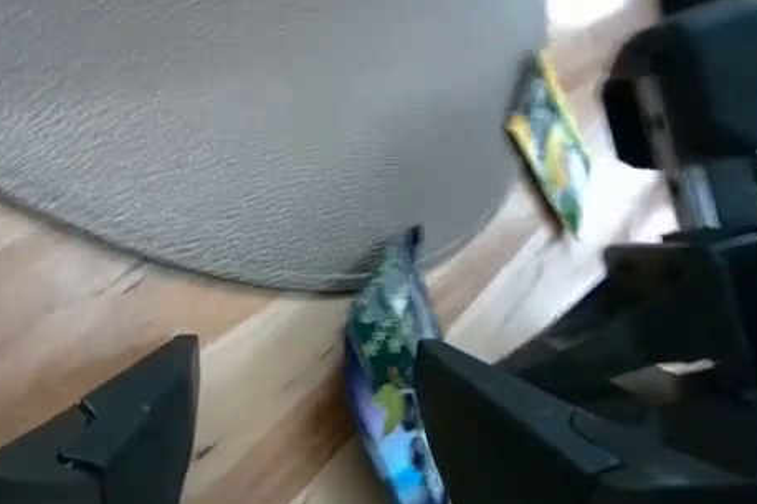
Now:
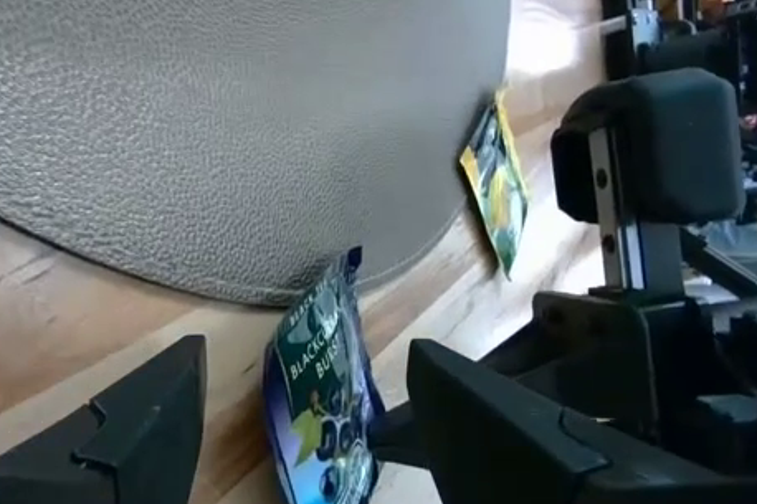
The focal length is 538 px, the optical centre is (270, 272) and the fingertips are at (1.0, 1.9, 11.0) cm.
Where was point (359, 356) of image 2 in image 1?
[431, 329]
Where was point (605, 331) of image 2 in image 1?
[681, 274]
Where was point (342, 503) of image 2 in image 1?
[432, 471]
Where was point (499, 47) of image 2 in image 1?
[533, 8]
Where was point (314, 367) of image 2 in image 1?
[387, 344]
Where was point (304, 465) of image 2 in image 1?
[391, 437]
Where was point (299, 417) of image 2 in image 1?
[379, 392]
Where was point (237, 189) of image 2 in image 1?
[295, 185]
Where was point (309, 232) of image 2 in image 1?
[367, 217]
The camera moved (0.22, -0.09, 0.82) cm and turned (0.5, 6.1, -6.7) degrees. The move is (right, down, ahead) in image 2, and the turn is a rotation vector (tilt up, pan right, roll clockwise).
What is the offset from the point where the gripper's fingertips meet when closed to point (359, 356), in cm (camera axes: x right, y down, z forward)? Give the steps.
Same point in image 1: (431, 329)
Lens distortion: small
With the camera's turn undone = (431, 329) rotated by (-0.5, -6.1, 6.7) degrees = (363, 347)
Disparity in y = 347 - 356 = -9 px, too small to triangulate
Estimated depth ≈ 15.0 cm
Right of the camera = (x - centre x) * depth / focal length = (359 - 270) * 15.0 / 538 = 2.5 cm
Down from the camera = (y - centre y) * depth / focal length = (356 - 272) * 15.0 / 538 = 2.3 cm
Offset = (right, down, depth) - fingertips = (2.5, 2.3, 15.0) - (1.0, 1.9, 11.0) = (1.5, 0.4, 4.0) cm
Between the fingers? no
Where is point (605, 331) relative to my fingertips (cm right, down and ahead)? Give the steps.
Same point in image 1: (681, 274)
Lens distortion: small, but the parallax is too slight for a reliable depth
Estimated depth ≈ 15.1 cm
Right of the camera = (x - centre x) * depth / focal length = (605 - 270) * 15.1 / 538 = 9.4 cm
Down from the camera = (y - centre y) * depth / focal length = (331 - 272) * 15.1 / 538 = 1.7 cm
Offset = (right, down, depth) - fingertips = (9.4, 1.7, 15.1) - (1.0, 1.9, 11.0) = (8.4, -0.2, 4.1) cm
Between the fingers? no
